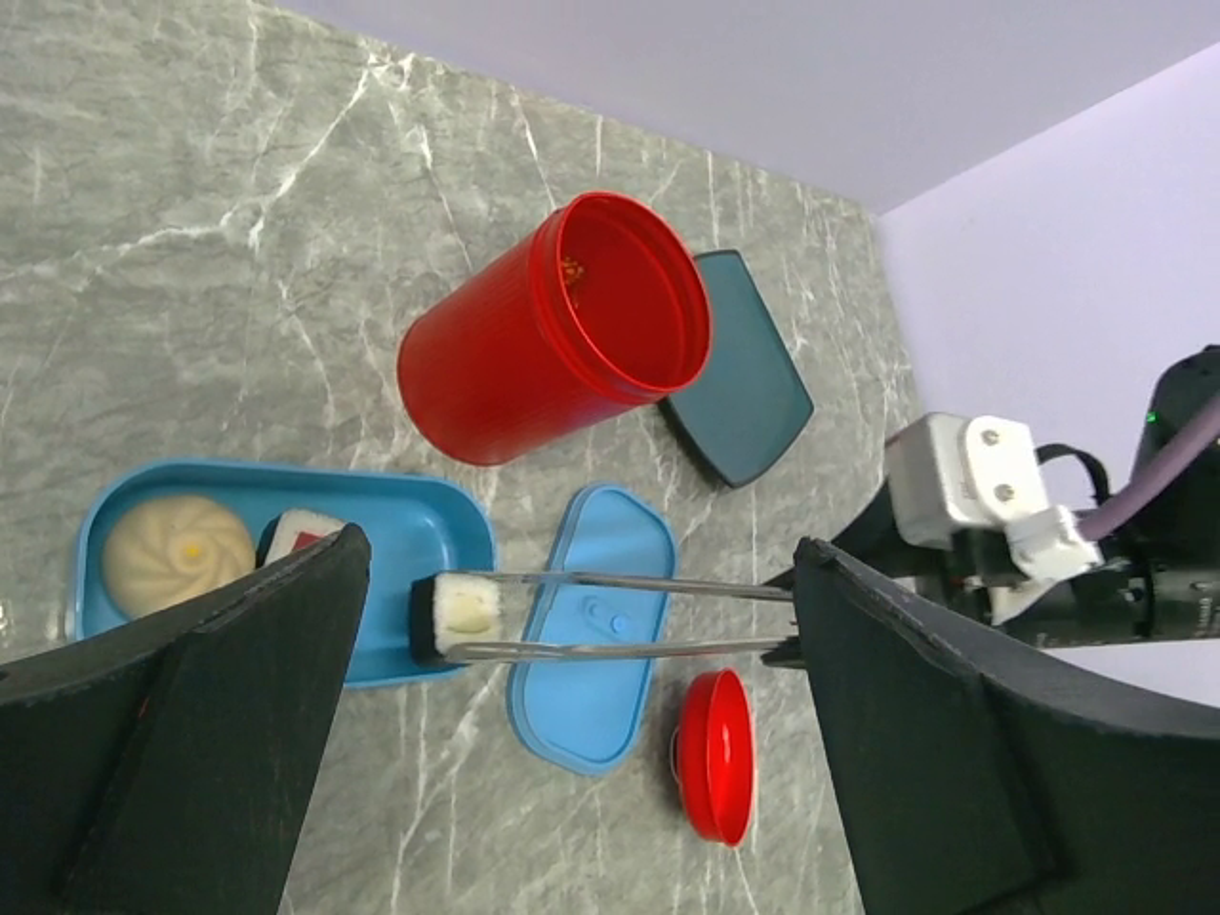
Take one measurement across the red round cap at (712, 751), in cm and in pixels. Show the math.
True size ≈ 10.1 cm
Opposite edges: (709, 674), (717, 842)
Size in pixels = sqrt((717 - 709)^2 + (842 - 674)^2) = 168 px
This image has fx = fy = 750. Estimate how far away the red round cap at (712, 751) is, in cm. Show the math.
Distance = focal length * true size / size in pixels = 750 * 10.1 / 168 = 45.1 cm
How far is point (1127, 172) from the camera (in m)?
0.803
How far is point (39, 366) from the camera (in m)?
0.322
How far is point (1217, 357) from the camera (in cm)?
25.5
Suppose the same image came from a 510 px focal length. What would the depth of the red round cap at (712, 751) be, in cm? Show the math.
Distance = focal length * true size / size in pixels = 510 * 10.1 / 168 = 30.7 cm
